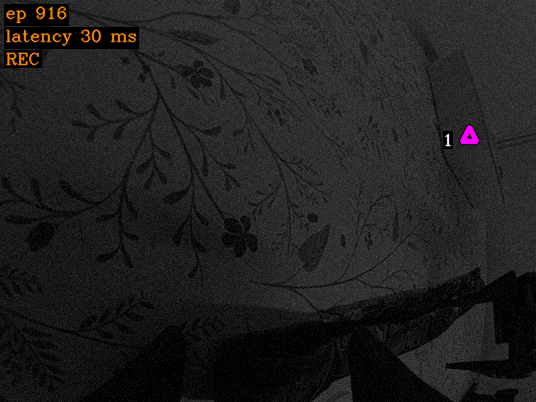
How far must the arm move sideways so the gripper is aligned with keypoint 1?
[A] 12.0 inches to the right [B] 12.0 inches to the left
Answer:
[A] 12.0 inches to the right
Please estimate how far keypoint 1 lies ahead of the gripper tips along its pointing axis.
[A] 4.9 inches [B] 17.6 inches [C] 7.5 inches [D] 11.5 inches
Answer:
[D] 11.5 inches
